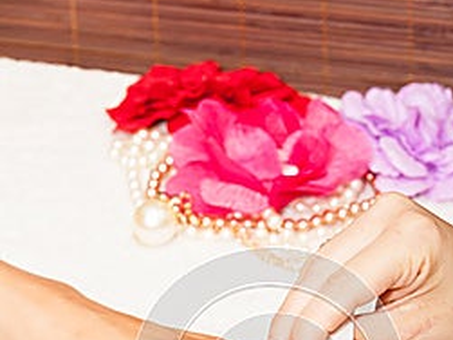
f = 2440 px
From the lens, the purple flower located at (430, 140) is about 1.45 m away.
The actual distance between the purple flower located at (430, 140) and the pink flower located at (264, 156) is close to 0.10 m.
The range from the camera to the pink flower located at (264, 156) is 1.42 m.
The estimated depth of point (179, 221) from the camera is 1.40 m.
The straight-line distance between point (372, 246) and point (179, 221) is 0.28 m.
Along the camera's viewing axis, point (372, 246) is 1.13 m out.
